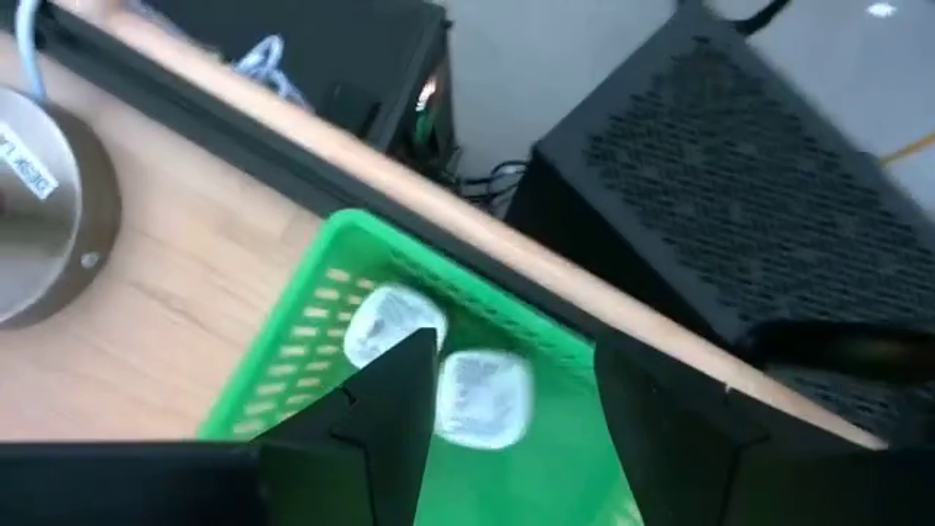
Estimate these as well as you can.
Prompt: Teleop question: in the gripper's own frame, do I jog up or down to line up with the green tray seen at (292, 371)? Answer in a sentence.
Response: In the gripper's frame, the vertical direction toward the green tray seen at (292, 371) is down.

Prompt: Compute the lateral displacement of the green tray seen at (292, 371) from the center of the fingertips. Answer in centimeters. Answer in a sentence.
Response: The left/right displacement of the green tray seen at (292, 371) relative to the tool tip is 6.8 cm left.

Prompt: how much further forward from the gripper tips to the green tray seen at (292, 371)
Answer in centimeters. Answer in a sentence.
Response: Along where the gripper points, the separation between its tips and the green tray seen at (292, 371) is 3.5 cm.

